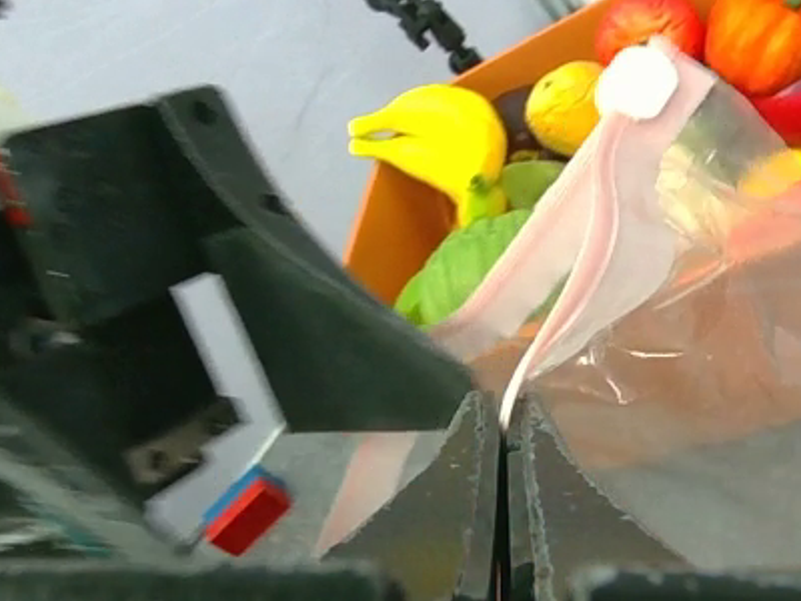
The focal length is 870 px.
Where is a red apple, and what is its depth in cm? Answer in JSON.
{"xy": [657, 13], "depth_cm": 51.1}
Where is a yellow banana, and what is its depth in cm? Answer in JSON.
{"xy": [433, 133], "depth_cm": 56.2}
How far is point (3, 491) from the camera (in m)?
0.16
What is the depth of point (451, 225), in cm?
63.5
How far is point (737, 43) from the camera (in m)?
0.49
